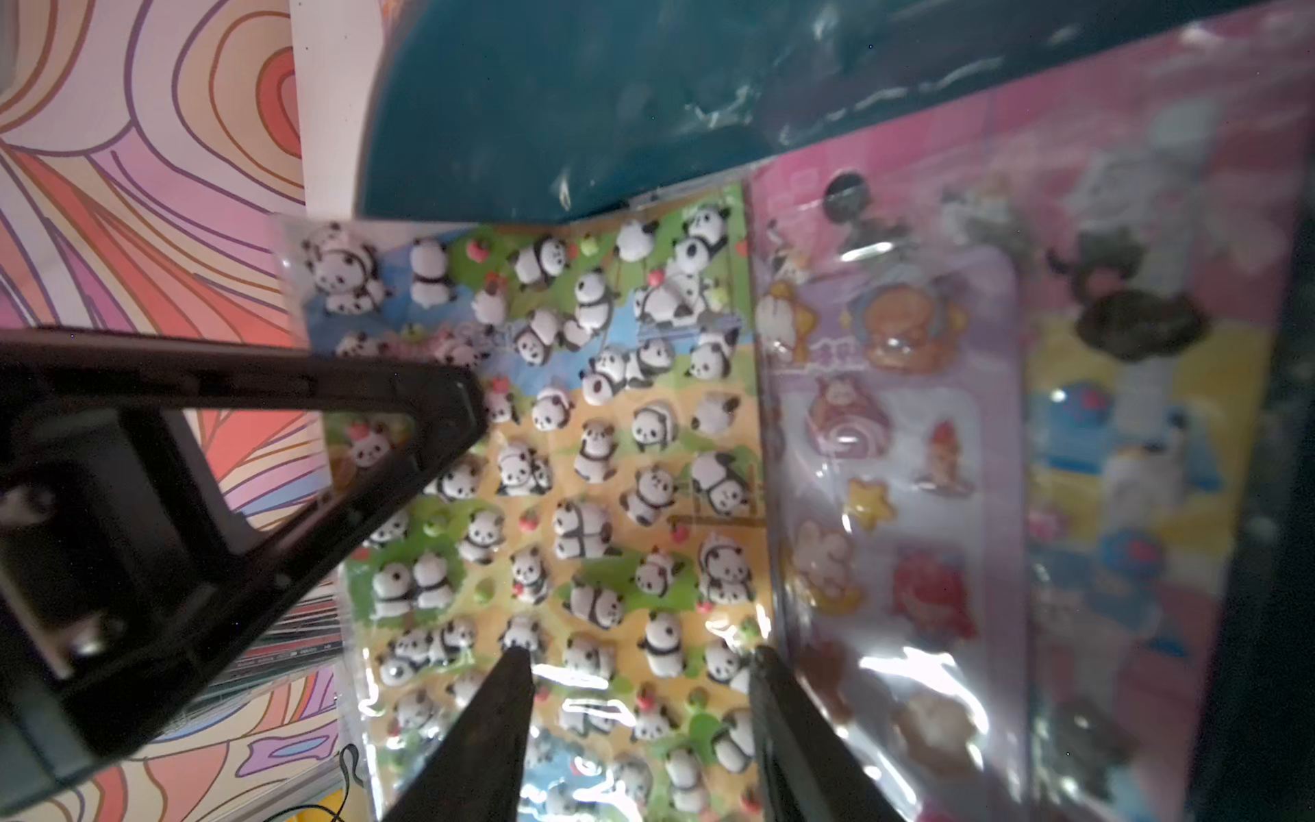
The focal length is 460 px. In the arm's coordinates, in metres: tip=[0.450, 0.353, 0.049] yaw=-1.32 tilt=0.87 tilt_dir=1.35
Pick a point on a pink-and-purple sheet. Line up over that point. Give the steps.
Pink-and-purple sheet: pixel (888, 426)
Going straight down, the gripper lands at: (693, 638)
Error right in the image ≈ 0.035 m
Error up in the image ≈ 0.049 m
Image right, in the arm's axes = (cos(yaw), sin(yaw)) = (cos(-1.32), sin(-1.32)) = (0.248, -0.969)
Image up, in the arm's axes = (-sin(yaw), cos(yaw)) = (0.969, 0.248)
Move = error right * image right + error up * image up = 0.035 * (0.248, -0.969) + 0.049 * (0.969, 0.248) = (0.056, -0.022) m
New position = tip + move = (0.450, 0.353) + (0.056, -0.022) = (0.506, 0.331) m
Length of the move = sqrt(0.056^2 + (-0.022)^2) = 0.060 m
Lined up already (within 0.02 m)? 0.060 >= 0.02, so no
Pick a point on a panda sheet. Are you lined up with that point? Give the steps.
Panda sheet: pixel (569, 464)
Going straight down, the gripper lands at: (693, 638)
Error right in the image ≈ -0.028 m
Error up in the image ≈ 0.036 m
Image right, in the arm's axes = (cos(yaw), sin(yaw)) = (cos(-1.32), sin(-1.32)) = (0.248, -0.969)
Image up, in the arm's axes = (-sin(yaw), cos(yaw)) = (0.969, 0.248)
Move = error right * image right + error up * image up = -0.028 * (0.248, -0.969) + 0.036 * (0.969, 0.248) = (0.028, 0.036) m
New position = tip + move = (0.450, 0.353) + (0.028, 0.036) = (0.478, 0.389) m
Length of the move = sqrt(0.028^2 + 0.036^2) = 0.046 m
Lined up (within 0.02 m)? 0.046 >= 0.02, so no
